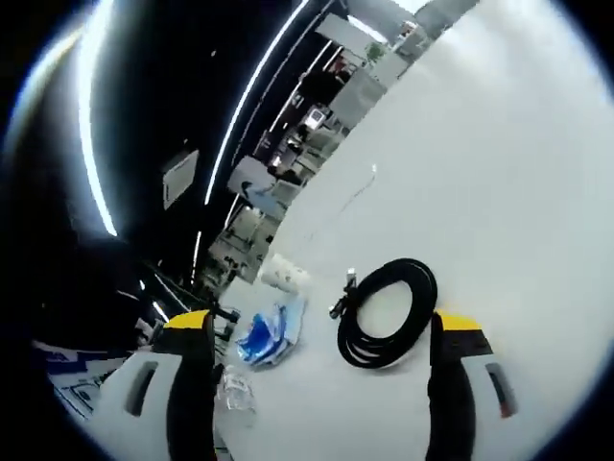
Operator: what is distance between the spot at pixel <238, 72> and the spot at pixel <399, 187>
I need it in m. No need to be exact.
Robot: About 4.09 m, straight-line.
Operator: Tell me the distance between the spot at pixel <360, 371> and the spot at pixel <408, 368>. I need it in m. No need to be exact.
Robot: Somewhere around 0.06 m.
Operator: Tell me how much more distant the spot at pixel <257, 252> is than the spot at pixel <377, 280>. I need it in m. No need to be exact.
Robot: 4.83 m more distance.
